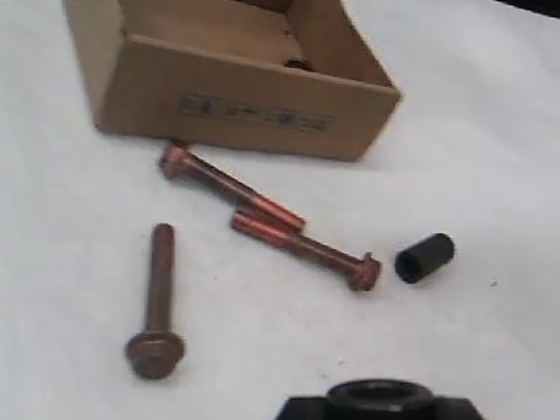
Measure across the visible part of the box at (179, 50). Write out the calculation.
Real size ≈ 15.6 cm
Edge pixels: (75, 50), (371, 50)
Apparent size = 371 - 75 = 296 px
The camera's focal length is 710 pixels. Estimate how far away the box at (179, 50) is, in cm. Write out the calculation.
Distance = focal length · real size / apparent size = 710 · 15.6 / 296 = 37.4 cm
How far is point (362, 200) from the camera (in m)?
0.396
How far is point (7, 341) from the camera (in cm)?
24.3
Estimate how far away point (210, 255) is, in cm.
31.4
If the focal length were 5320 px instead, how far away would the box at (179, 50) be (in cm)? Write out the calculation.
Distance = focal length · real size / apparent size = 5320 · 15.6 / 296 = 280.4 cm
